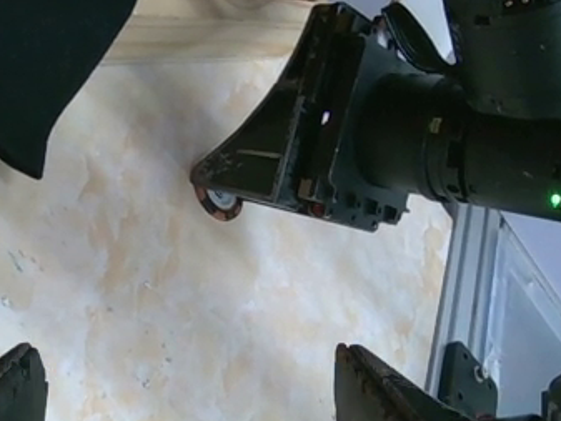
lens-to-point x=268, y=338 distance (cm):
43
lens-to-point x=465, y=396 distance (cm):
58
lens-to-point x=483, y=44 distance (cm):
27
